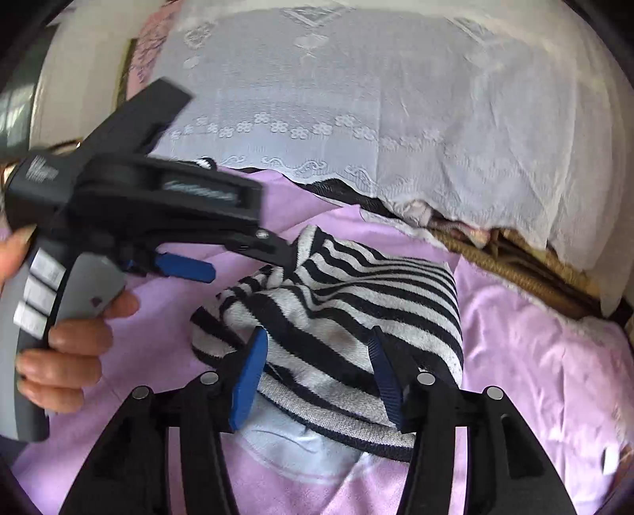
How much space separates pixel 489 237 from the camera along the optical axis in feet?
1.656

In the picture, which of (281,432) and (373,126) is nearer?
(281,432)

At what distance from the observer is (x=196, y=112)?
58.9cm

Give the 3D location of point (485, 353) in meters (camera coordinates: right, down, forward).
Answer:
(0.209, 0.104, 0.242)

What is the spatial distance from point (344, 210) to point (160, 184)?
0.387 meters

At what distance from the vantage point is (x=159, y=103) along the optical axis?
88 mm

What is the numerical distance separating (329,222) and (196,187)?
0.327 metres

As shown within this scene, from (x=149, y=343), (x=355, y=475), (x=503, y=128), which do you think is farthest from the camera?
(x=503, y=128)

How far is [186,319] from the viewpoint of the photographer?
0.624 ft

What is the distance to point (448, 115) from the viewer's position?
0.410 m

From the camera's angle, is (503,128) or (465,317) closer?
(465,317)

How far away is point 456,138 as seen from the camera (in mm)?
422

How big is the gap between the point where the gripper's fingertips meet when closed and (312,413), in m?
0.056

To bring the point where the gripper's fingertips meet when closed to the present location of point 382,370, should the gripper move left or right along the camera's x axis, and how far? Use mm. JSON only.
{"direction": "right", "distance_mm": 26}

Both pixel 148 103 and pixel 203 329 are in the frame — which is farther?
pixel 203 329

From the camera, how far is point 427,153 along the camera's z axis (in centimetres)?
47.2

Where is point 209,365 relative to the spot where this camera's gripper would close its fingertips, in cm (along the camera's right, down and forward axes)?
(-8.3, 3.5, 3.1)

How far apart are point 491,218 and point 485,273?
0.164 m

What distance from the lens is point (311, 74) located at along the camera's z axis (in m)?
0.485

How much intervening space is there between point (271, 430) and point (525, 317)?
0.399m

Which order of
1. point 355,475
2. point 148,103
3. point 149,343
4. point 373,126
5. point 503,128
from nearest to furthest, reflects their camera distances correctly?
point 148,103
point 355,475
point 149,343
point 503,128
point 373,126

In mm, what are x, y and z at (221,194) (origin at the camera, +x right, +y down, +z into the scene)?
(-38, -30, 88)

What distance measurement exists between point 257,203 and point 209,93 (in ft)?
2.535

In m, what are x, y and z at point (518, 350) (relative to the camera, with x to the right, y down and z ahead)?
(0.284, 0.114, 0.247)

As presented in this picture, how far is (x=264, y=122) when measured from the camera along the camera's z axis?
1.871 ft

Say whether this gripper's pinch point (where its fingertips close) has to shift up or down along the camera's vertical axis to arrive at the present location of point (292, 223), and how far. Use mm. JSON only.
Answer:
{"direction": "up", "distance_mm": 117}
